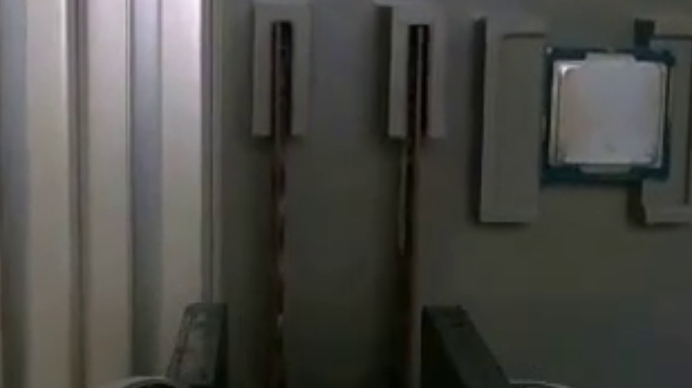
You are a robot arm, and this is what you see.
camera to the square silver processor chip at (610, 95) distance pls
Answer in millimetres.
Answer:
244 millimetres
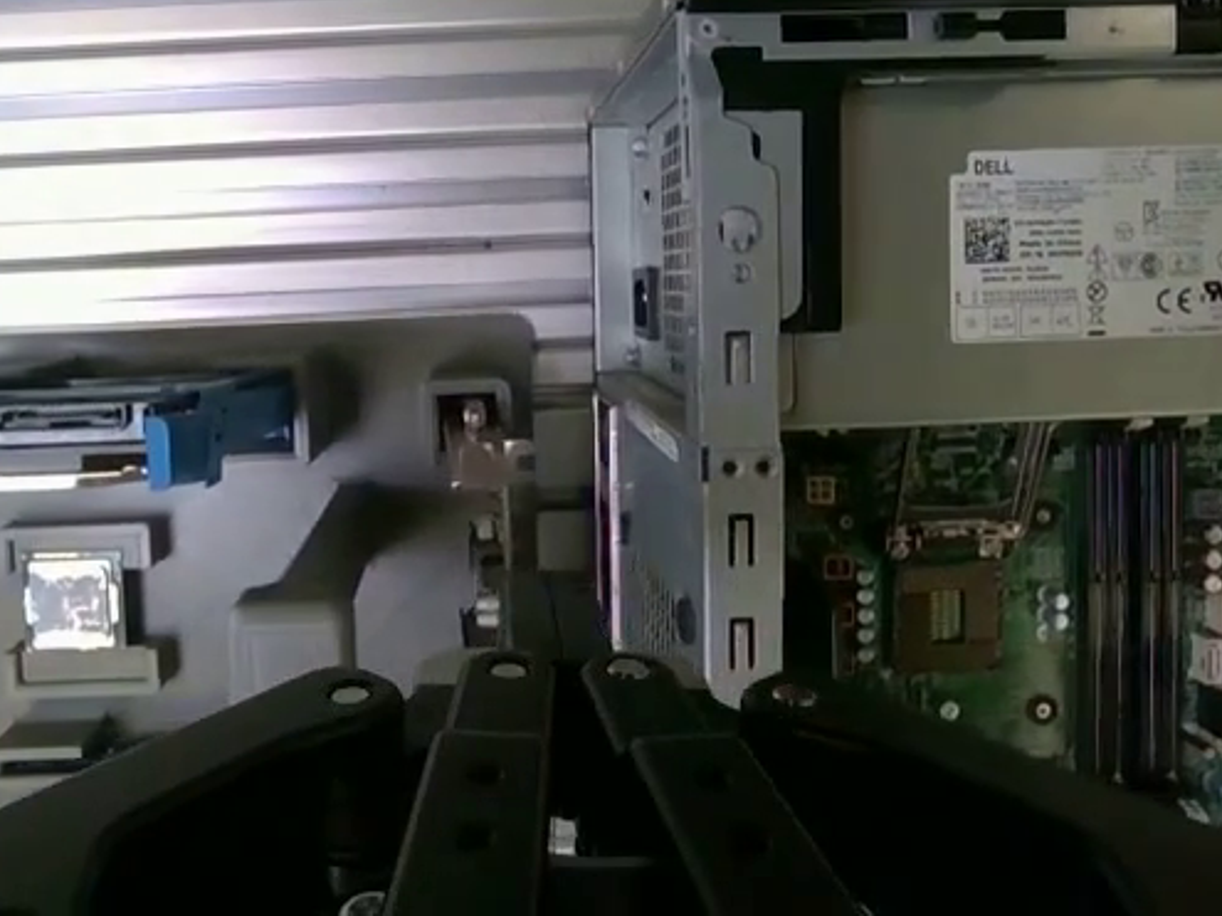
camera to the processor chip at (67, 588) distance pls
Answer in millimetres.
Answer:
357 millimetres
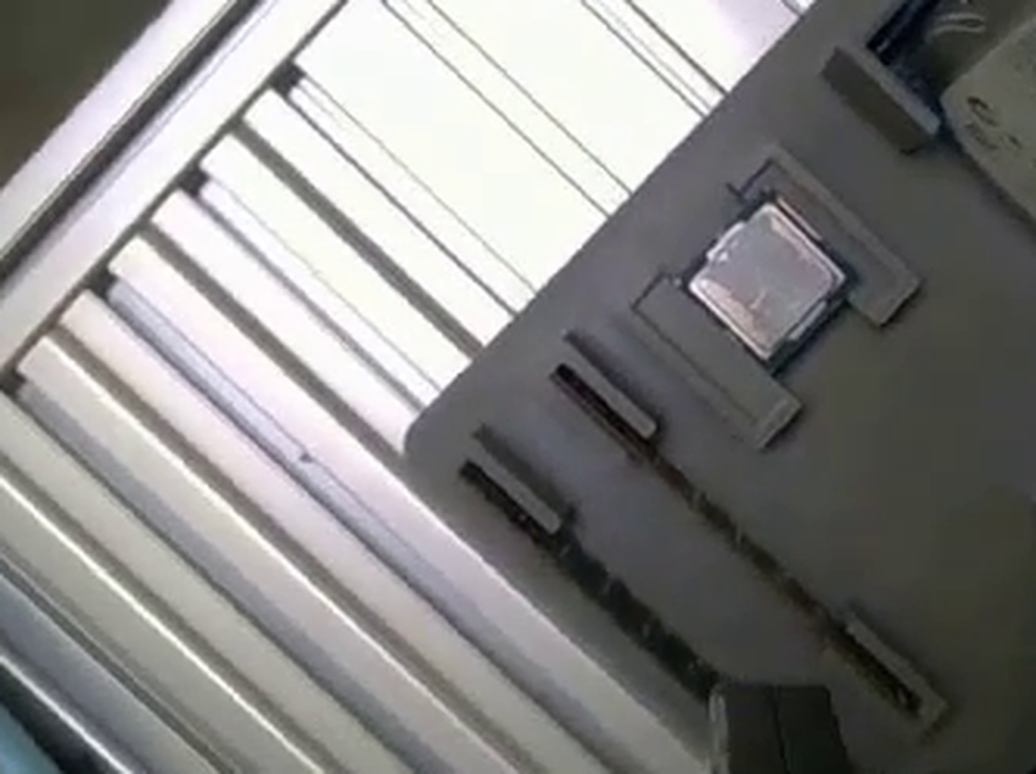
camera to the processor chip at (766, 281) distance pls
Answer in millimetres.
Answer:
334 millimetres
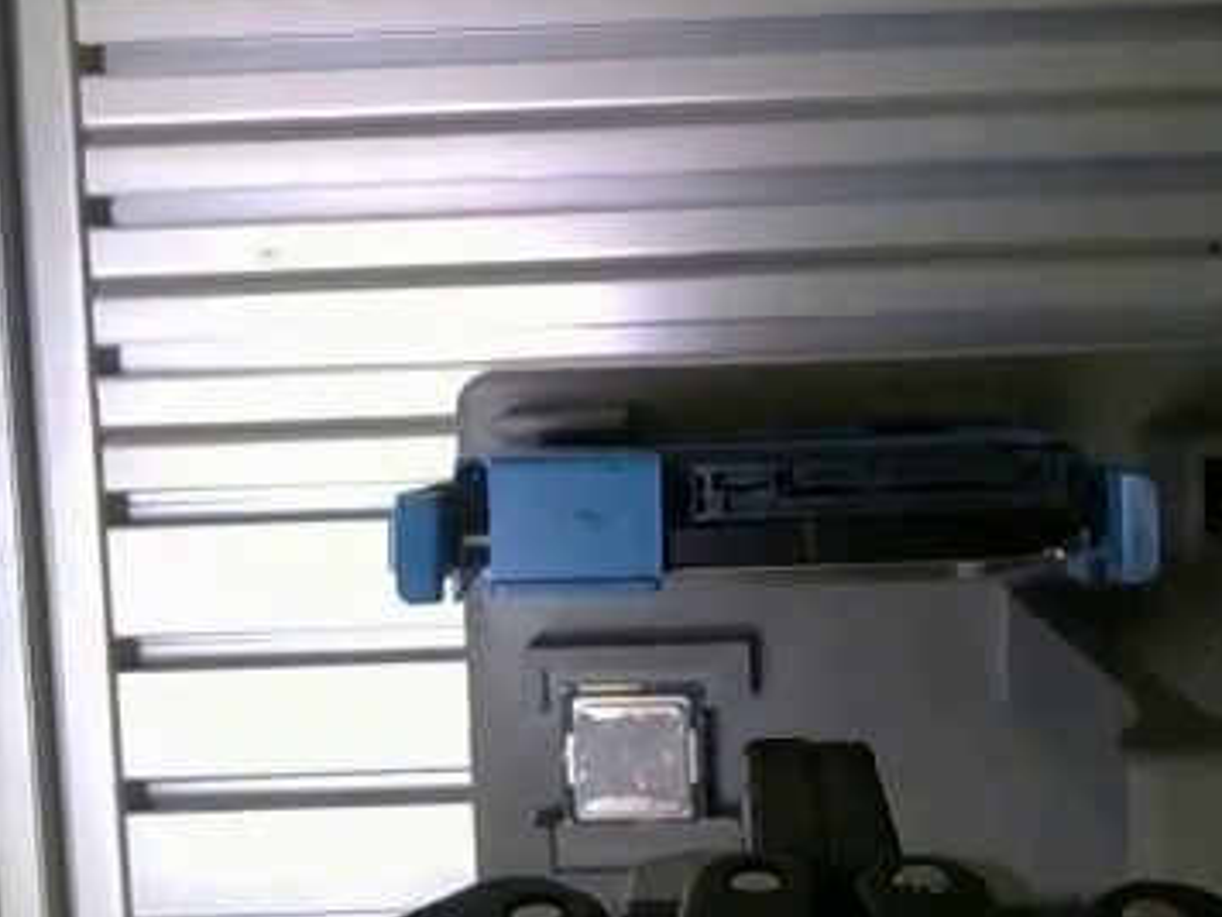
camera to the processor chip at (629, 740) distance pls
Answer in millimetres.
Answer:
348 millimetres
